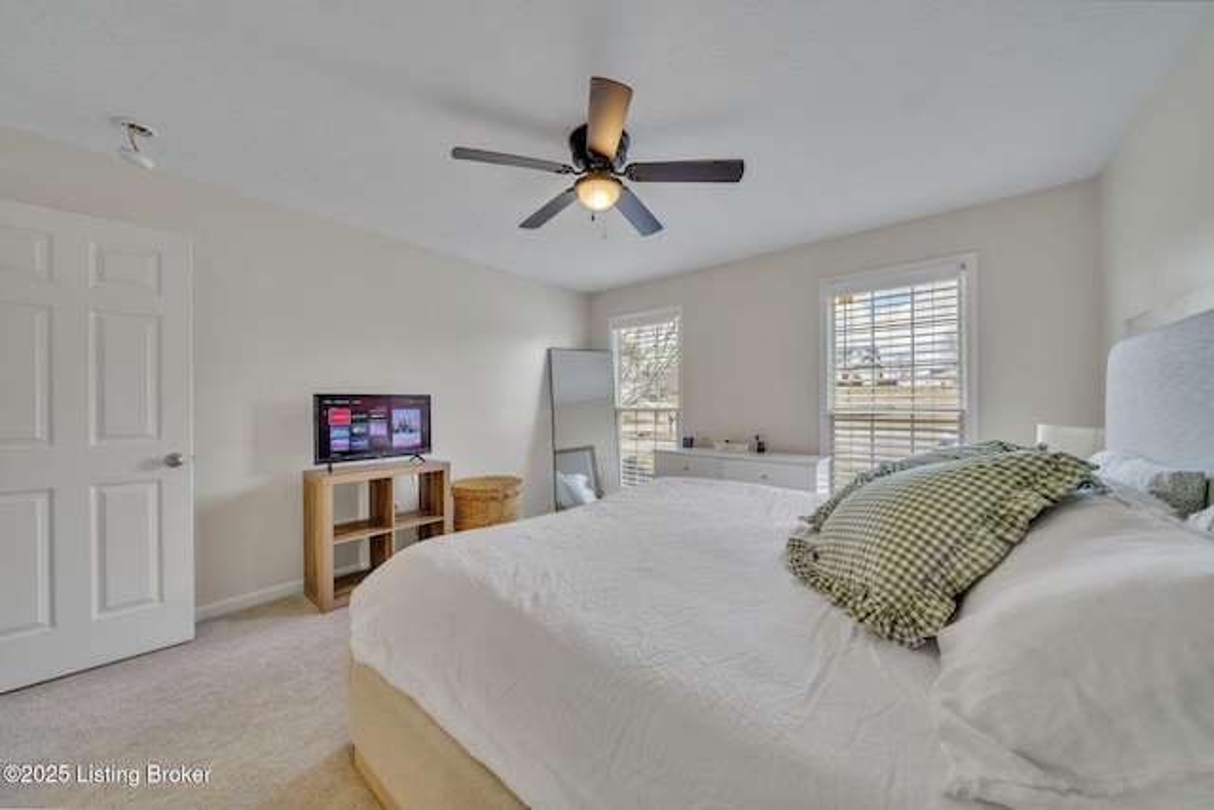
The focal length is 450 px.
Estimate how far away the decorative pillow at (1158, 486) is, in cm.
114.1
